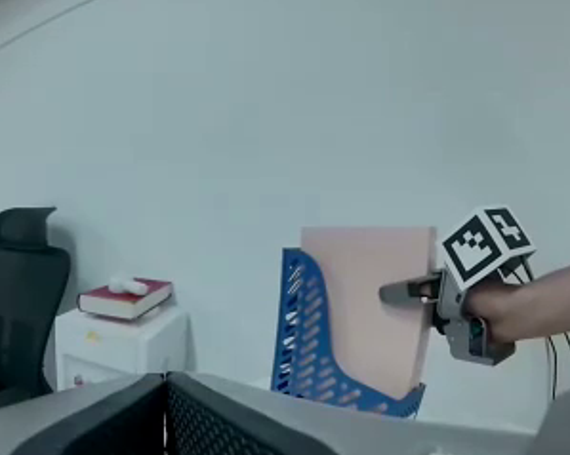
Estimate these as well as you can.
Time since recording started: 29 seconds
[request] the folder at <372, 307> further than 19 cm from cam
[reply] Yep
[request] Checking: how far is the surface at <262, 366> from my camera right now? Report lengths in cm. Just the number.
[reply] 88.4
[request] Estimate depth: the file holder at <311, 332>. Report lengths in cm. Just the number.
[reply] 53.3
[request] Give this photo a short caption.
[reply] Handheld gripper at a file holder
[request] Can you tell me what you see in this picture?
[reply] I see a person's arm with a gripper bearing a black-and-white marker cube, holding a pale pink folder or board at a blue slotted holder, with a red book on a white cabinet and a black chair to the left.
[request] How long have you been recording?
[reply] I have been recording for 29 seconds.
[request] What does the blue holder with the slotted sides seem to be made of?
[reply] It seems to be made of plastic.
